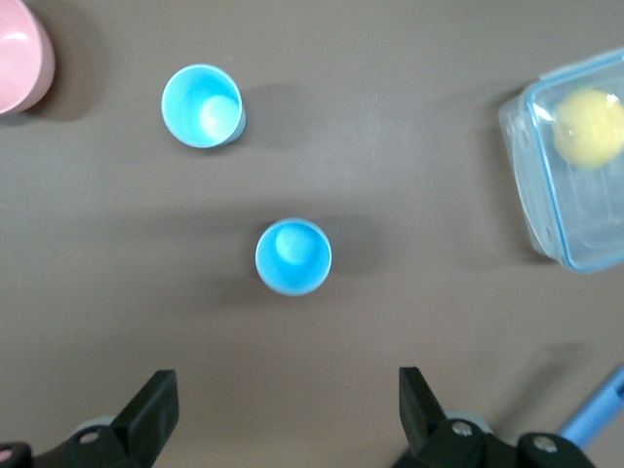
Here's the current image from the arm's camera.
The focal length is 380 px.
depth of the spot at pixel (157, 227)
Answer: 45.7 centimetres
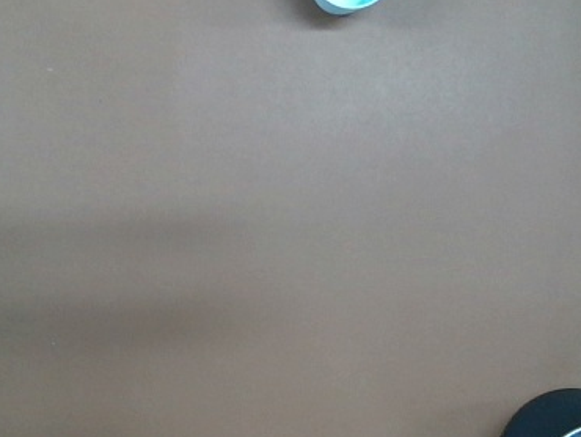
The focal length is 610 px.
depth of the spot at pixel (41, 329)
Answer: 62.5 centimetres
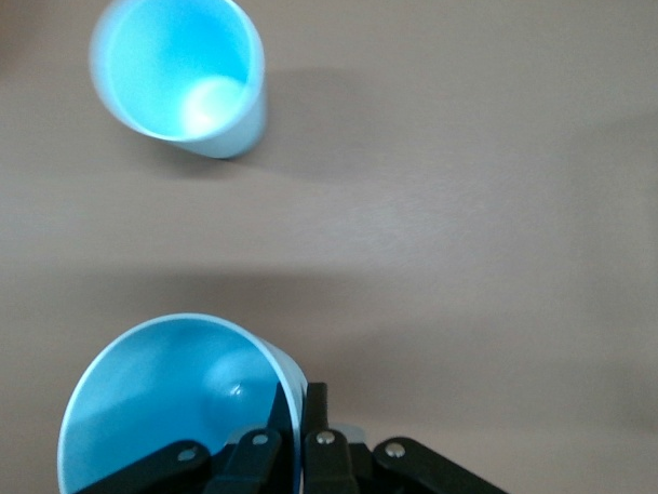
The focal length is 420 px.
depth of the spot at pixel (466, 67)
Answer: 28.1 centimetres
